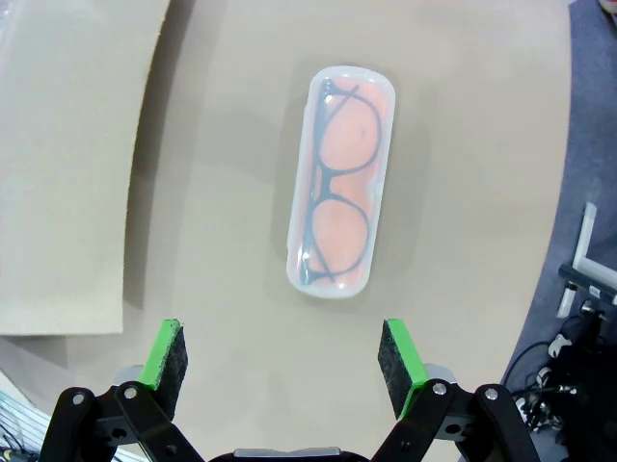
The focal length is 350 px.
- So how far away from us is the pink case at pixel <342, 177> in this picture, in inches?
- 10.2 inches
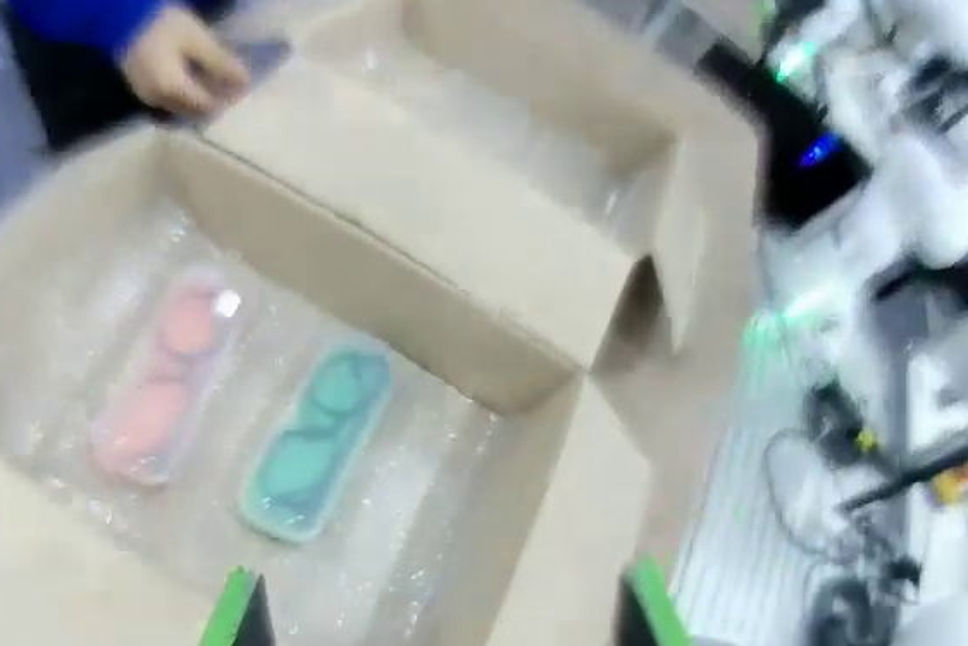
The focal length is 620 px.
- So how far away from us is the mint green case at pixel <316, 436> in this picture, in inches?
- 16.9 inches
